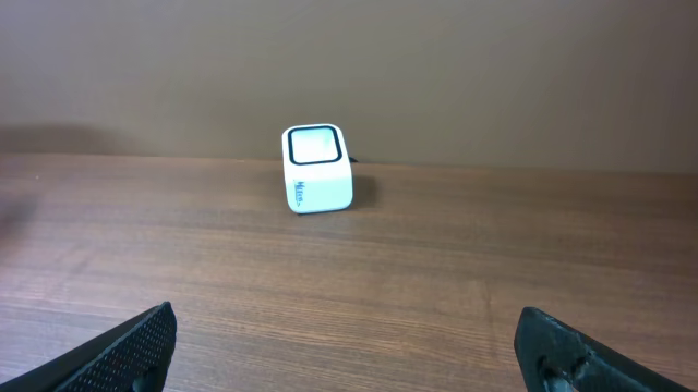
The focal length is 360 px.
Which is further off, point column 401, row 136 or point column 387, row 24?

point column 401, row 136

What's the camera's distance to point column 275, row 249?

approximately 415mm

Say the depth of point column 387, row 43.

approximately 530mm

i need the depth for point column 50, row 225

approximately 479mm

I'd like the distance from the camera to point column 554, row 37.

approximately 488mm

